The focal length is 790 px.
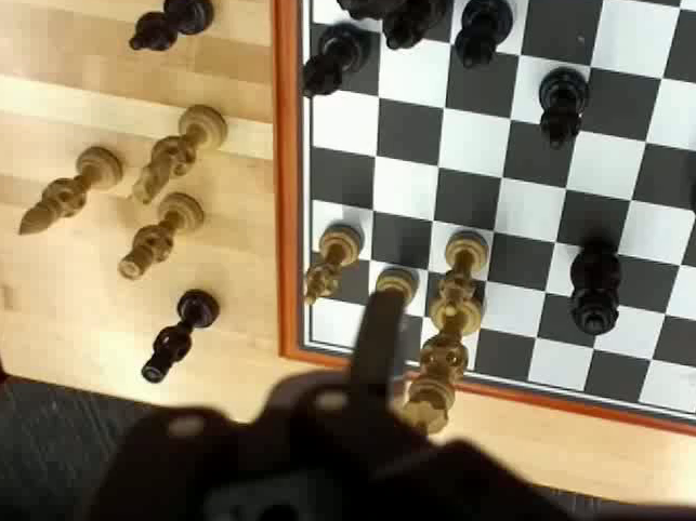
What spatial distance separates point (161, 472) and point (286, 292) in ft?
1.567

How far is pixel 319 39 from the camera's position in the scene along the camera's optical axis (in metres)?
0.453

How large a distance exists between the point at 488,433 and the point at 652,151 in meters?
0.282

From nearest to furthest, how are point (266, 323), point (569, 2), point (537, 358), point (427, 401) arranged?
point (569, 2) < point (427, 401) < point (537, 358) < point (266, 323)

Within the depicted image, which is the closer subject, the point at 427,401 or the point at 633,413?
the point at 427,401

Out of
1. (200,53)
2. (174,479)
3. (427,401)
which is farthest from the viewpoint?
(200,53)

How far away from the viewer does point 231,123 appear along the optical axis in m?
0.532

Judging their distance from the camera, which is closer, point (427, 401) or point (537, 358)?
point (427, 401)

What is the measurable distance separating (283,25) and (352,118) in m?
0.067

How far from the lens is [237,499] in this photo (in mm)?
111

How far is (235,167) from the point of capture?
55.1 cm

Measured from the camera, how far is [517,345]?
54.4 cm

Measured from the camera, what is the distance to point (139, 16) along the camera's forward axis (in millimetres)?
504

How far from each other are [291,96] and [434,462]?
16.65 inches

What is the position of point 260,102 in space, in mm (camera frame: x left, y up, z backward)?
(54, 101, -516)

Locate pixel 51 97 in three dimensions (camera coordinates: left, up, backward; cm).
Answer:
(19.0, 10.7, -55.7)

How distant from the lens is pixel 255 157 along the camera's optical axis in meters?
0.542

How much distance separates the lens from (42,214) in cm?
55.0

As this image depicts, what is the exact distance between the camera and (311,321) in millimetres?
582

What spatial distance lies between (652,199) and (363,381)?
14.84 inches

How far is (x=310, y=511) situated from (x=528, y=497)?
0.040 meters

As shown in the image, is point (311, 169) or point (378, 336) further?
point (311, 169)

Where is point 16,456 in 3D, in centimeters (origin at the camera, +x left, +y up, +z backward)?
(83.2, -50.2, -222.6)
